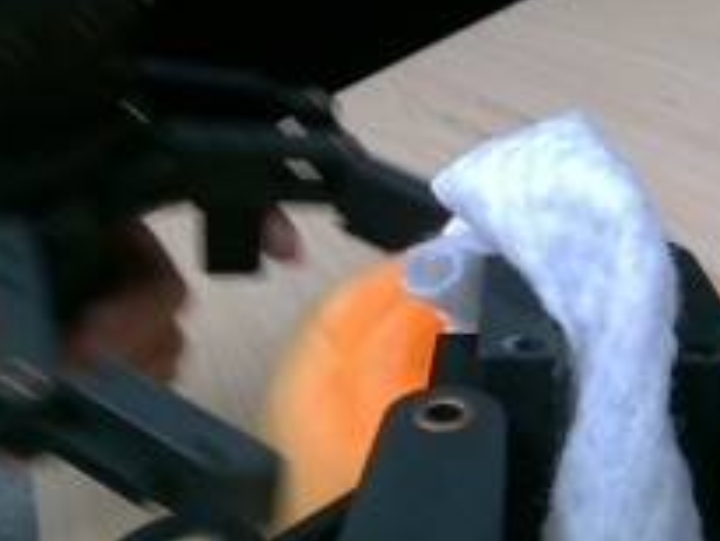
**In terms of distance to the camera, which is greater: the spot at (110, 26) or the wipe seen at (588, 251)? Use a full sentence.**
Given the spot at (110, 26) and the wipe seen at (588, 251), the farther one from the lens is the spot at (110, 26).

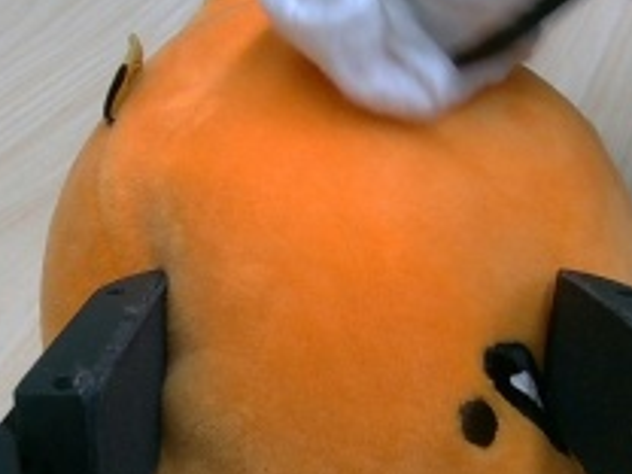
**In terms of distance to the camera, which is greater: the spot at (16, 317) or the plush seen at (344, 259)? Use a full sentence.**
Given the spot at (16, 317) and the plush seen at (344, 259), the farther one from the lens is the spot at (16, 317).

